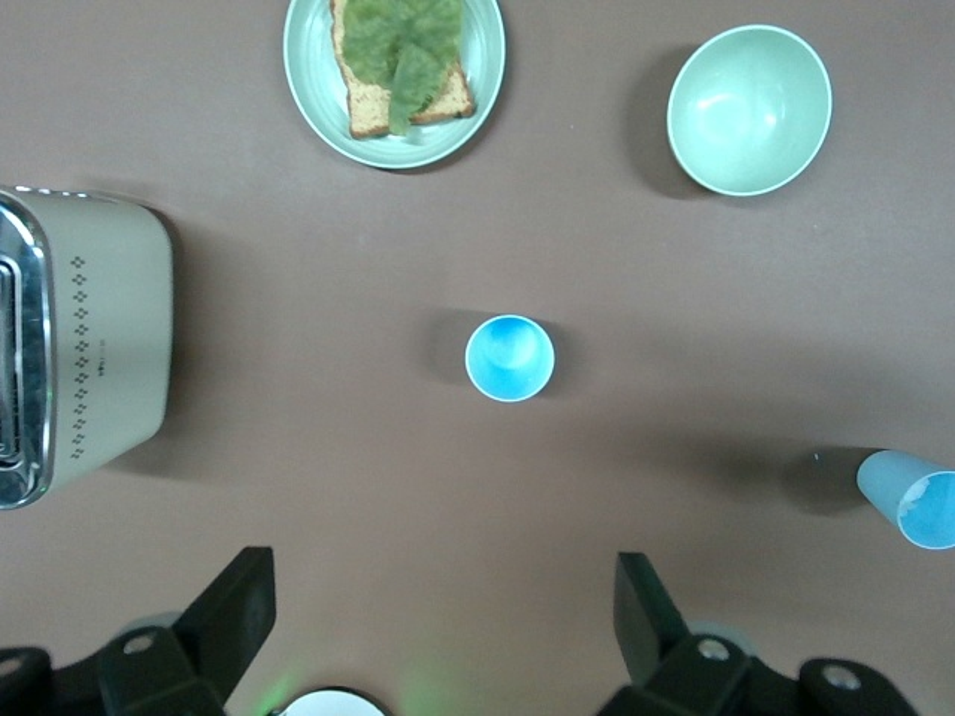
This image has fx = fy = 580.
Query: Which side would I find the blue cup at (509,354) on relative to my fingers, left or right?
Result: Confirmed: right.
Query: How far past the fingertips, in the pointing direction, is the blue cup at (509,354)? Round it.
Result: The blue cup at (509,354) is 0.42 metres ahead.
